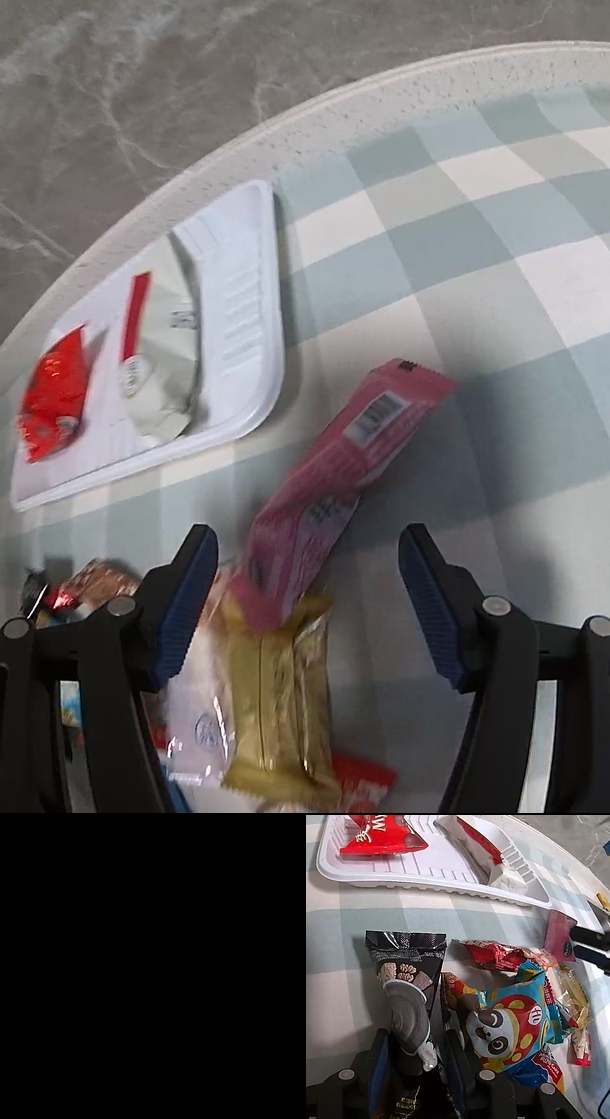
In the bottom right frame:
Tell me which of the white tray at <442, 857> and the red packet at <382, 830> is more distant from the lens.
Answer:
the white tray
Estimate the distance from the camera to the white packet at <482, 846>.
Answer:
25.9 centimetres
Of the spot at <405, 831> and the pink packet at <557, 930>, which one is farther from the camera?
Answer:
the pink packet at <557, 930>
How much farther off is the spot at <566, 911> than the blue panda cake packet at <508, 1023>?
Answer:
30.3 centimetres
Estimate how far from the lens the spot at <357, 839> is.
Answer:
15.8 centimetres
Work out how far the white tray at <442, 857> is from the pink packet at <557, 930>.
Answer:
20.0 centimetres
